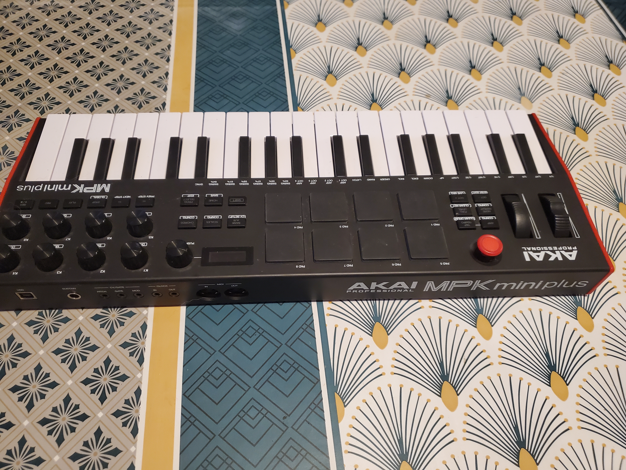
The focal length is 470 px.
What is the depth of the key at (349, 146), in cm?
42.1
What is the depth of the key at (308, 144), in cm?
41.8
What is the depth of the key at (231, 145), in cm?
41.9
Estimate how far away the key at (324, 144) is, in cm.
42.2
